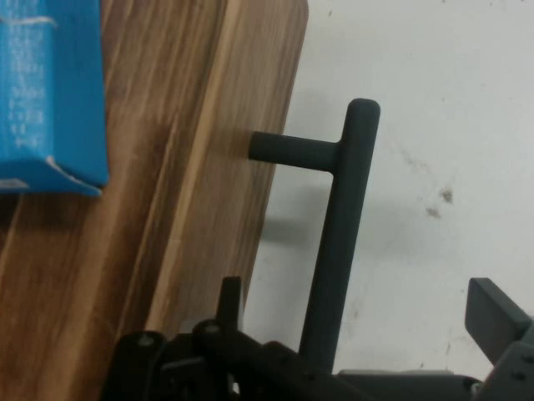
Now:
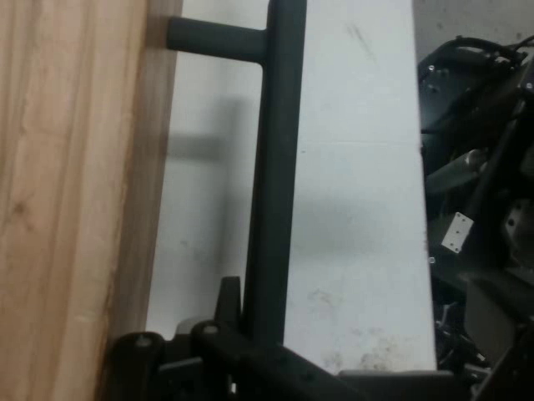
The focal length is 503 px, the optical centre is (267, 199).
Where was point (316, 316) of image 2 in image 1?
out of view
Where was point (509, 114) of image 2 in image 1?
out of view
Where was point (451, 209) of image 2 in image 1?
out of view
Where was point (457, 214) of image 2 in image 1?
out of view
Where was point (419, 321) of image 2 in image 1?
out of view
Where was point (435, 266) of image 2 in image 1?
out of view
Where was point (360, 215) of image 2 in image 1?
out of view
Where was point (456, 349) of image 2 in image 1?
out of view
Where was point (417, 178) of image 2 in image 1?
out of view
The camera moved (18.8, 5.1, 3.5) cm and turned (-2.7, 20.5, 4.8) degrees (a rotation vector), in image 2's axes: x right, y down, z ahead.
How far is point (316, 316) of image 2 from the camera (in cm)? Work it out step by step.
Same point in image 1: out of view, so can't triangulate
Estimated depth ≈ 26.8 cm
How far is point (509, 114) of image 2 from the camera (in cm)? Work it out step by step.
Same point in image 1: out of view, so can't triangulate
Estimated depth ≈ 64.8 cm
